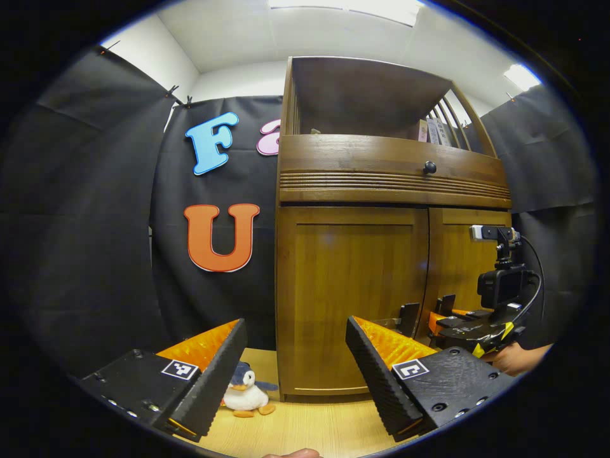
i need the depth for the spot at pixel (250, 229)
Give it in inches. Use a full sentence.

The z-distance from the camera to the spot at pixel (250, 229) is 28.8 inches.

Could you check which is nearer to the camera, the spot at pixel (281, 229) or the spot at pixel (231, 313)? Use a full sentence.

When the spot at pixel (281, 229) and the spot at pixel (231, 313) are compared by distance to the camera, the closer is the spot at pixel (281, 229).

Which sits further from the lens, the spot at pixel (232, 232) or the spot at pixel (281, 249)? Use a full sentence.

When the spot at pixel (281, 249) and the spot at pixel (232, 232) are compared by camera distance, the farther is the spot at pixel (232, 232).

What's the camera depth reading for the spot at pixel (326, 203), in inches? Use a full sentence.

In this image, the depth of the spot at pixel (326, 203) is roughly 12.6 inches.

